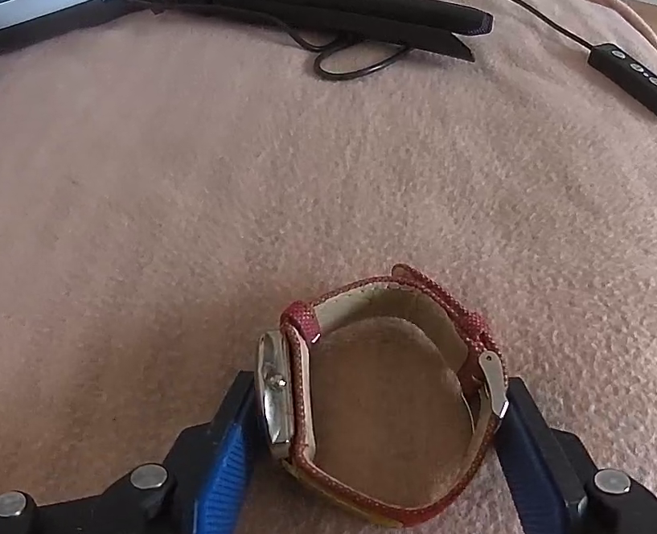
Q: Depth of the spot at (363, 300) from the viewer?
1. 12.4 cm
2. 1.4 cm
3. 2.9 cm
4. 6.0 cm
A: 1
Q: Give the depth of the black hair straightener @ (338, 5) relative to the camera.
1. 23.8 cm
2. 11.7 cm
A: 1
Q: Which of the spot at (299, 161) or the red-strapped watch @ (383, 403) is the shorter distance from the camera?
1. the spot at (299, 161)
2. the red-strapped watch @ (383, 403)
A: 2
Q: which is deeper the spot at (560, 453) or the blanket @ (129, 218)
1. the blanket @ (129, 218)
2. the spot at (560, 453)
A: 1
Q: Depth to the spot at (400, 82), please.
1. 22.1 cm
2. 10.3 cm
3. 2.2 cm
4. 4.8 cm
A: 1
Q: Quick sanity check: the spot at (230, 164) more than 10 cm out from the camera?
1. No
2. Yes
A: 2
